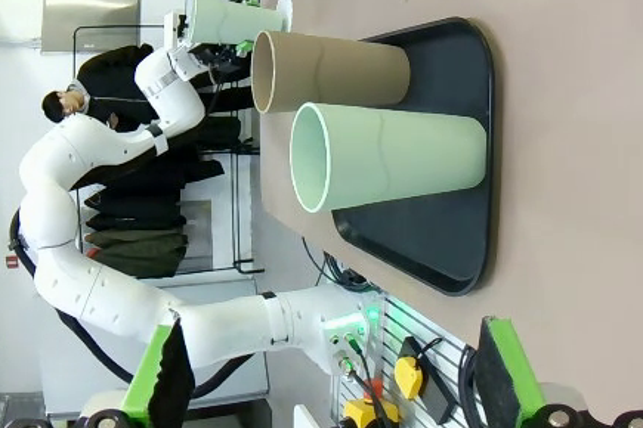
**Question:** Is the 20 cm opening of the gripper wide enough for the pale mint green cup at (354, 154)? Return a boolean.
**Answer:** True

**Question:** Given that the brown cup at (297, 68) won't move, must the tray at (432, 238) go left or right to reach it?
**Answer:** Left

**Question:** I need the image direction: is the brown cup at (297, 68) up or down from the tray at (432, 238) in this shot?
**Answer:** Up

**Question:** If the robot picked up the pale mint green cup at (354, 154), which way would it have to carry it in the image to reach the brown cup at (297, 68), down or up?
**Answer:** Up

